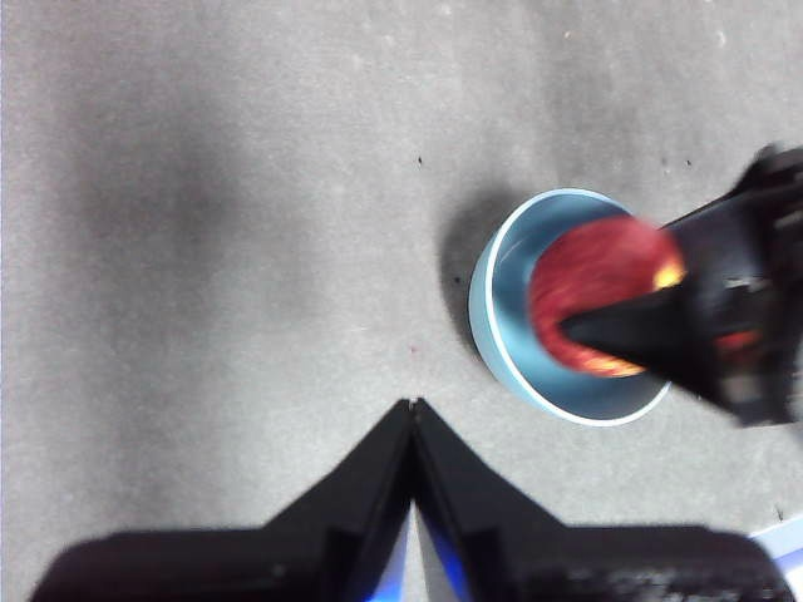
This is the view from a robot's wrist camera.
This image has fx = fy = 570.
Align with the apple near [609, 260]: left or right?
right
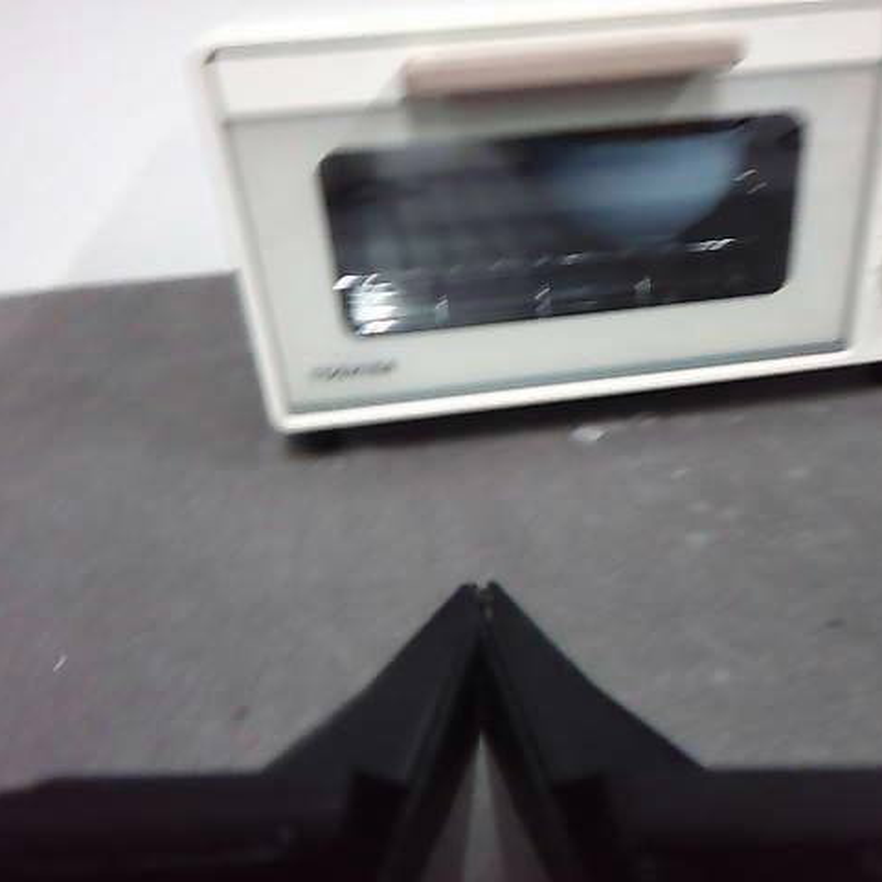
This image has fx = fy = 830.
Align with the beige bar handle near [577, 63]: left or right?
right
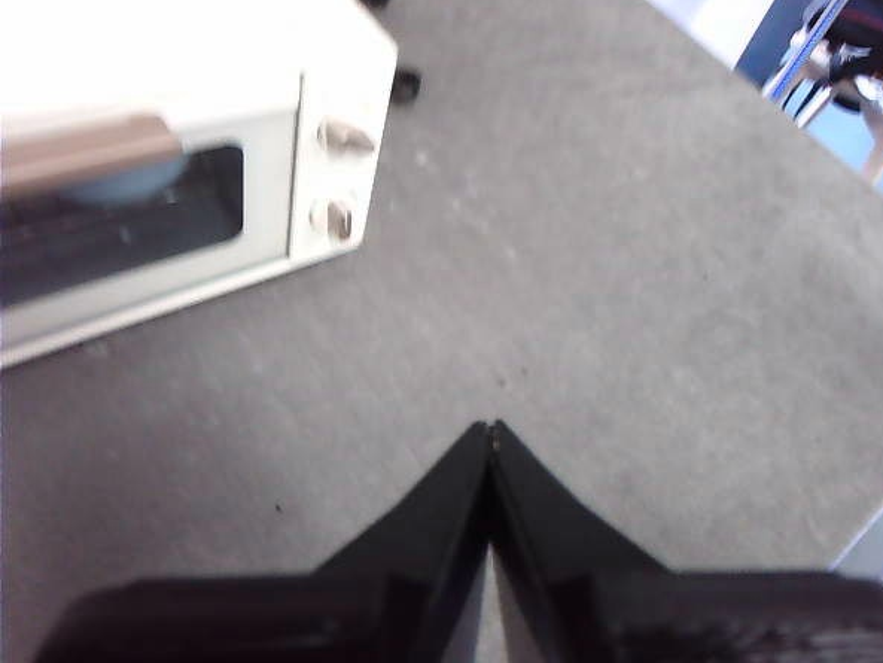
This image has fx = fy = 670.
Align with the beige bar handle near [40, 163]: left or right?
left
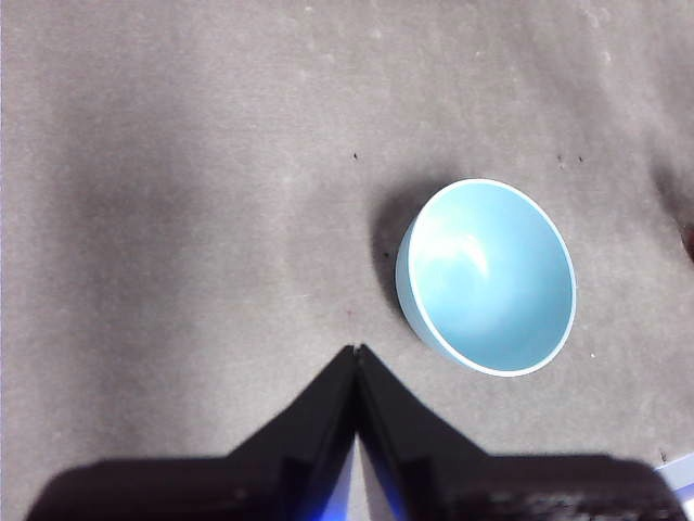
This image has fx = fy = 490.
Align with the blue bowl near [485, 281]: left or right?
right
